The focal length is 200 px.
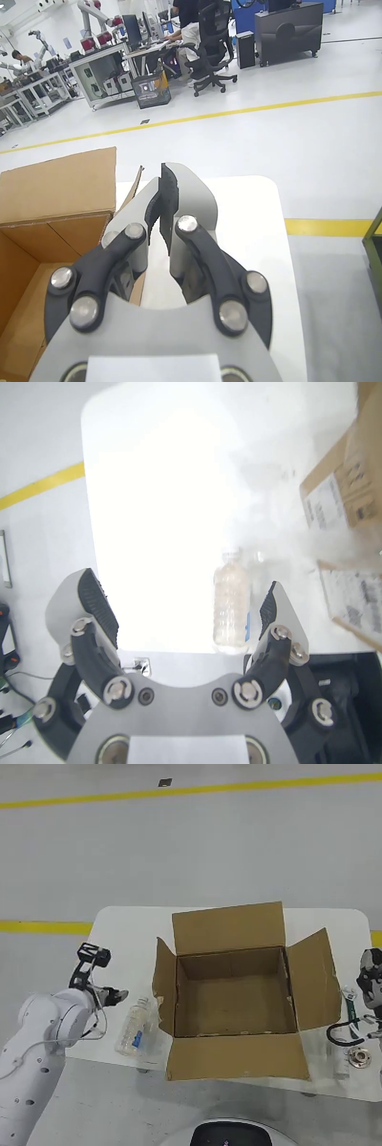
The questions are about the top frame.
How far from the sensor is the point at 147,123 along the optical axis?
2461mm

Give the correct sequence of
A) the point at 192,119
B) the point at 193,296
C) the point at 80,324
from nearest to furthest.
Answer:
the point at 80,324
the point at 193,296
the point at 192,119

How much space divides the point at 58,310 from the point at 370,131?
2.030m

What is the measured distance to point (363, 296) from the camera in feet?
2.674

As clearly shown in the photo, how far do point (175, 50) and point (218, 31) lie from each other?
104.8 centimetres

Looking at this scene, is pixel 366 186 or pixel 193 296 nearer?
pixel 193 296

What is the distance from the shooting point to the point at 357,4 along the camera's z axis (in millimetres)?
4436

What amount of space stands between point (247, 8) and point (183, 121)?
2524 millimetres

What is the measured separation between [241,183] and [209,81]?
8.707 feet

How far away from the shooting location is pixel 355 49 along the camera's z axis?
2767 millimetres

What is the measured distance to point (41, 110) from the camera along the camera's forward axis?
3.812 metres

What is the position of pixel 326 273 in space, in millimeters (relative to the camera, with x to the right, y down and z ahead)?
(578, 352, 905)

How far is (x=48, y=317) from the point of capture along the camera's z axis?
5.6 cm

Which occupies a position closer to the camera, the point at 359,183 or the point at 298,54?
the point at 359,183

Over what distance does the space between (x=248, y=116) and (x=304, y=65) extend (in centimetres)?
154.0

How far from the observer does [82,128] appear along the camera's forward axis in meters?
2.887

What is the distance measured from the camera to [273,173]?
1390mm

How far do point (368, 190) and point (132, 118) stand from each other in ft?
8.589

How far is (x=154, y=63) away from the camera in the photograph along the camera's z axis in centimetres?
285.8

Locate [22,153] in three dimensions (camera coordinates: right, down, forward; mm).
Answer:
(-2641, -577, 2686)

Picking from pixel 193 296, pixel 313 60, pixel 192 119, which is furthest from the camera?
pixel 313 60

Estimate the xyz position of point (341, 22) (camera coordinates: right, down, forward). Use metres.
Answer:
(3.090, -3.394, 3.812)
